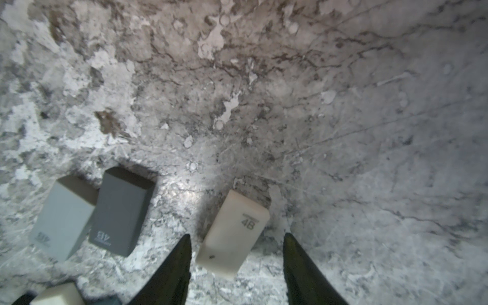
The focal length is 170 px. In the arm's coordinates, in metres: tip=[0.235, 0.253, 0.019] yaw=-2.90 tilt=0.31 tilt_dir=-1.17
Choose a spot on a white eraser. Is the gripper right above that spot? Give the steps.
White eraser: at (243, 217)
Where the gripper would land: (239, 246)
Error right in the picture: about 0.002 m
Error up in the picture: about 0.017 m
Picture right, in the arm's axes = (cos(yaw), sin(yaw)) = (cos(-2.90), sin(-2.90)) = (-0.971, -0.239)
Picture up, in the arm's axes = (-sin(yaw), cos(yaw)) = (0.239, -0.971)
Move = error right * picture right + error up * picture up = 0.002 * (-0.971, -0.239) + 0.017 * (0.239, -0.971) = (0.002, -0.017) m
Goal = tip + move = (0.235, 0.253) + (0.002, -0.017) = (0.237, 0.236) m
Length of the move = sqrt(0.002^2 + (-0.017)^2) = 0.017 m
Lined up (within 0.02 m)? 0.017 < 0.02, so yes
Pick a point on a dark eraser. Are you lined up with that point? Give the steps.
Dark eraser: at (126, 189)
Where the gripper would land: (239, 246)
Error right in the picture: about -0.060 m
Error up in the picture: about 0.030 m
Picture right, in the arm's axes = (cos(yaw), sin(yaw)) = (cos(-2.90), sin(-2.90)) = (-0.971, -0.239)
Picture up, in the arm's axes = (-sin(yaw), cos(yaw)) = (0.239, -0.971)
Move = error right * picture right + error up * picture up = -0.060 * (-0.971, -0.239) + 0.030 * (0.239, -0.971) = (0.065, -0.015) m
Goal = tip + move = (0.235, 0.253) + (0.065, -0.015) = (0.300, 0.238) m
Length of the move = sqrt(0.065^2 + (-0.015)^2) = 0.067 m
Lined up (within 0.02 m)? 0.067 >= 0.02, so no
